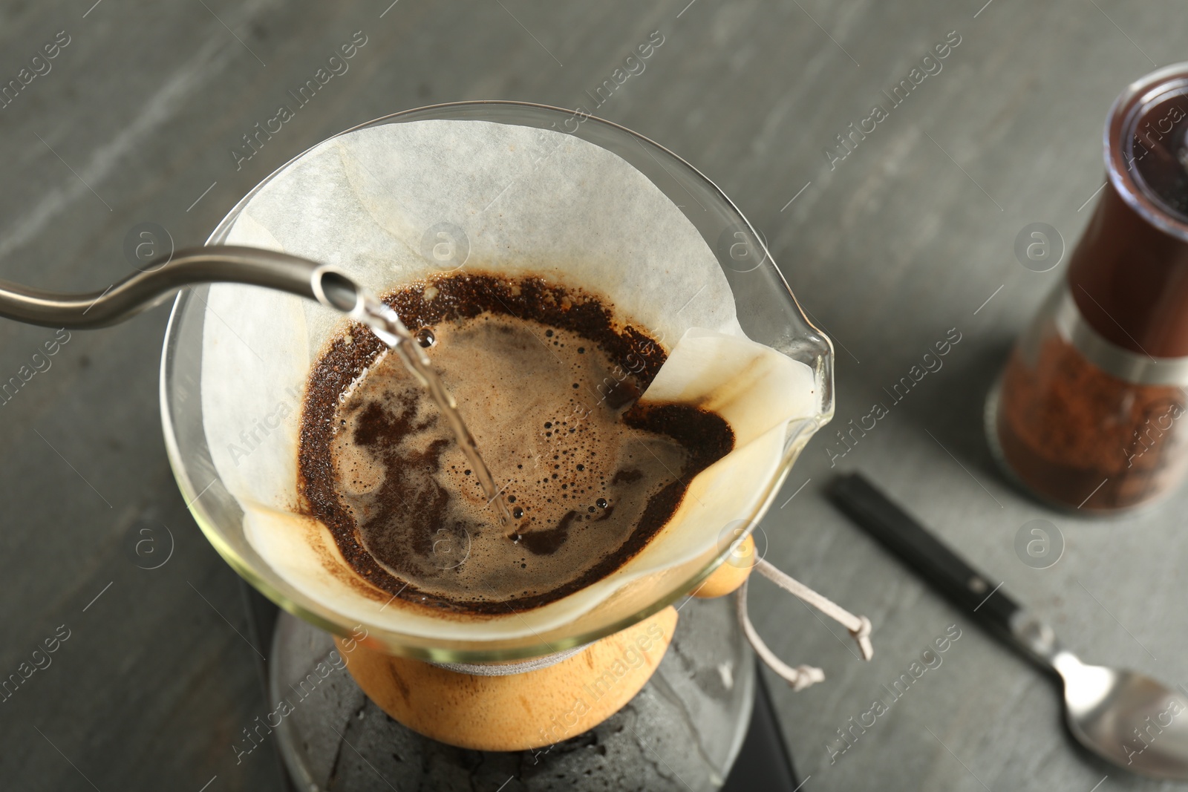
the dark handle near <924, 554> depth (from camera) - 47 centimeters
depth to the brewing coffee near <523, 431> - 36 centimeters
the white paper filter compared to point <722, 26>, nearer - the white paper filter
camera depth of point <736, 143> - 53 centimeters
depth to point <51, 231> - 52 centimeters
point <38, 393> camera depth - 50 centimeters
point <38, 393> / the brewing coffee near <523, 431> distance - 22 centimeters
